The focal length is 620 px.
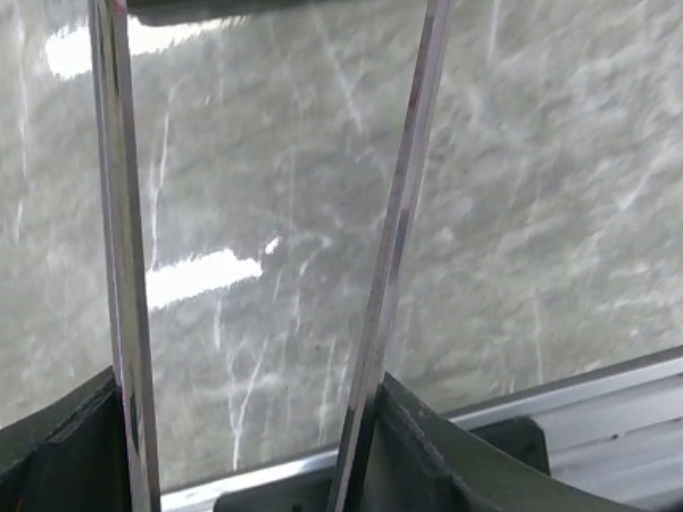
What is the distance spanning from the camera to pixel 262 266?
32.8 cm

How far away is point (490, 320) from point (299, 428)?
0.124m

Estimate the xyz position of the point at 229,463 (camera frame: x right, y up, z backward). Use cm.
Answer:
(-6.6, -12.2, -35.4)

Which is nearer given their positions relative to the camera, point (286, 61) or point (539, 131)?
point (286, 61)

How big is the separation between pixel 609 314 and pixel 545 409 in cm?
6.5

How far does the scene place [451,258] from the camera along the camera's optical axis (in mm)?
342

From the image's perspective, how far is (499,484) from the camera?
0.261 ft

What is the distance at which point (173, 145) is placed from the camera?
30.7 cm

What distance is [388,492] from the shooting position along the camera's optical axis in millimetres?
109

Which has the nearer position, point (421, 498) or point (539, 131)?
point (421, 498)

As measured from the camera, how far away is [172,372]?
0.335 metres

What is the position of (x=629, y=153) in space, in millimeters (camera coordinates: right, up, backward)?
(148, 52, -342)

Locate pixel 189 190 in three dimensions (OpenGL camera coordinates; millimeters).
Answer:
(-77, 33, -313)

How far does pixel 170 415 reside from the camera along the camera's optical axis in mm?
341

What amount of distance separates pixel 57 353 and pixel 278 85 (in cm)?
18.5

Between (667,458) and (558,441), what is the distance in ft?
0.237

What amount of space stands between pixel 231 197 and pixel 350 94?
0.256ft

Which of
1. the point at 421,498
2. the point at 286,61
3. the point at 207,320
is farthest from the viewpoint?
the point at 207,320

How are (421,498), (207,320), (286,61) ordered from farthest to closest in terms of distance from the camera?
(207,320)
(286,61)
(421,498)

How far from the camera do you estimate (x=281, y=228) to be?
0.325 m

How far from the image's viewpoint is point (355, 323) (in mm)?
343

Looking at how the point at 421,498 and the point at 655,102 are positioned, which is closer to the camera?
the point at 421,498

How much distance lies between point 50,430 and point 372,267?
9.98 inches
